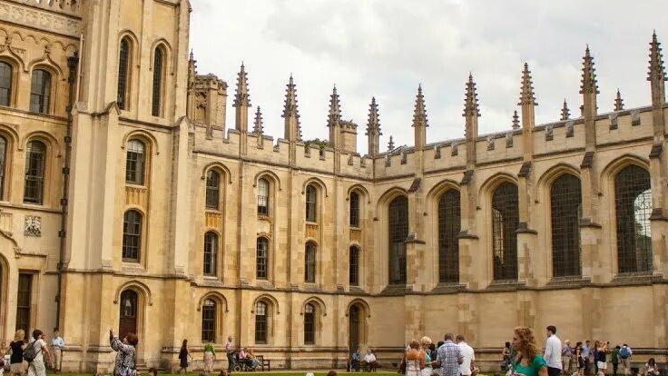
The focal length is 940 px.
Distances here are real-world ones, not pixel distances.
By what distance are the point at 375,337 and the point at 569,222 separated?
13.0 metres

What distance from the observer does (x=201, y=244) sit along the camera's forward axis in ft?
148

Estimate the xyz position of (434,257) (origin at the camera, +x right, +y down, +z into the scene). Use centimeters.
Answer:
(532, 369, 5005)

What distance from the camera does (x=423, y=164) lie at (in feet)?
167

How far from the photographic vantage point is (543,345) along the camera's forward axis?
44706 mm

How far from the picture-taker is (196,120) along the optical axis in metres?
50.9

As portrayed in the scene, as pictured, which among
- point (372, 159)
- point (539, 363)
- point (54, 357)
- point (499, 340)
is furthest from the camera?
point (372, 159)

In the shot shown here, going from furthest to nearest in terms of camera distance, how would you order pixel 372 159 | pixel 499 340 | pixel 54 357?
pixel 372 159 → pixel 499 340 → pixel 54 357

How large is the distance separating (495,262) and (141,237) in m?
17.9

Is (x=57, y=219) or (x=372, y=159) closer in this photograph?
(x=57, y=219)

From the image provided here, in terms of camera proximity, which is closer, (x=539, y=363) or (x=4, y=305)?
(x=539, y=363)

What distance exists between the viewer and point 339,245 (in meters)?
51.3

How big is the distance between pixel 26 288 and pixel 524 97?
81.6 ft

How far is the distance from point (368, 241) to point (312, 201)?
4358mm

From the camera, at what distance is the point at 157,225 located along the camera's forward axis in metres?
40.8

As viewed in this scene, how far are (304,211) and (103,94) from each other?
13798mm

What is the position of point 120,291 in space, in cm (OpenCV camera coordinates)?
(-898, 433, 3906)

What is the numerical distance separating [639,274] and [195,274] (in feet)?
66.8

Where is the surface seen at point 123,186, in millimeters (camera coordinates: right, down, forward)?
(-9048, -58, 40059)

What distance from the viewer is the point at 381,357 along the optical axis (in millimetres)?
51305

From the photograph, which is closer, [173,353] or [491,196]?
[173,353]

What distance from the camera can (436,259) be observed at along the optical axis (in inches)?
1968

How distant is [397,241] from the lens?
5250 centimetres
